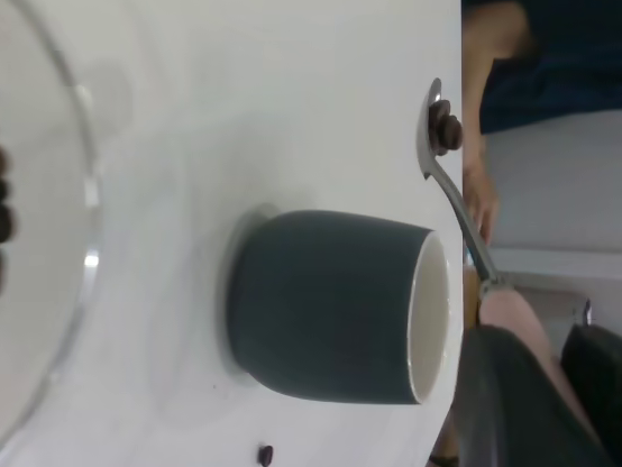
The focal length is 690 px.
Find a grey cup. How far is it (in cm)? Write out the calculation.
Location: (330, 308)
Endpoints: (325, 401), (349, 214)
Size in pixels = √((349 − 325)² + (401 − 214)²) = 189 px
Physical size ≈ 8.9 cm
Depth = focal length × physical size ÷ size in pixels = 690 × 8.9 ÷ 189 = 32.5 cm
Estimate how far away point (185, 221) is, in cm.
29.8
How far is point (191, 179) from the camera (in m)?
0.300
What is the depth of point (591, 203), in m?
1.537
